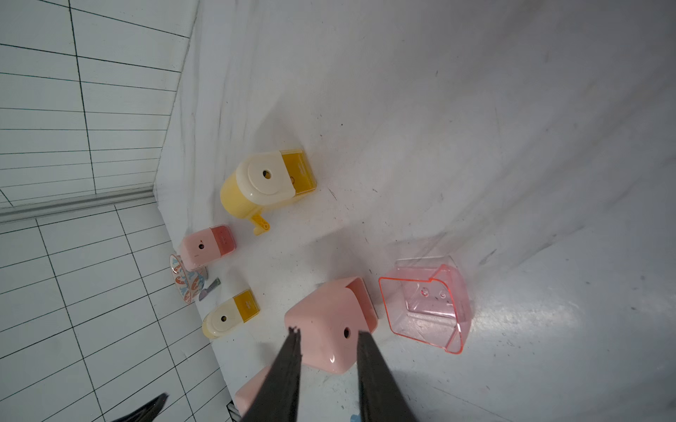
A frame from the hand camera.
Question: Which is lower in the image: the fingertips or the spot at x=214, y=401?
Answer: In the image, the spot at x=214, y=401 appears lower than the fingertips.

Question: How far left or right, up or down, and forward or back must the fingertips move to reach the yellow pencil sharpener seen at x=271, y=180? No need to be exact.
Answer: Left: 6 centimeters / up: 1 centimeter / forward: 15 centimeters.

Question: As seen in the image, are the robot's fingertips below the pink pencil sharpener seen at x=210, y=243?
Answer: Yes.

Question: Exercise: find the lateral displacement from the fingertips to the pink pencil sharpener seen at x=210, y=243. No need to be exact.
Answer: Left: 21 centimeters.

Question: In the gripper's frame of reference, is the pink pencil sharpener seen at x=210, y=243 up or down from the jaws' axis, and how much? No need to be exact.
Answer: The up/down offset of the pink pencil sharpener seen at x=210, y=243 from the tool axis, in the gripper frame, is 15 centimeters down.

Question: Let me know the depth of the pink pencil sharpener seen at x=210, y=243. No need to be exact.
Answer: 42 centimeters.

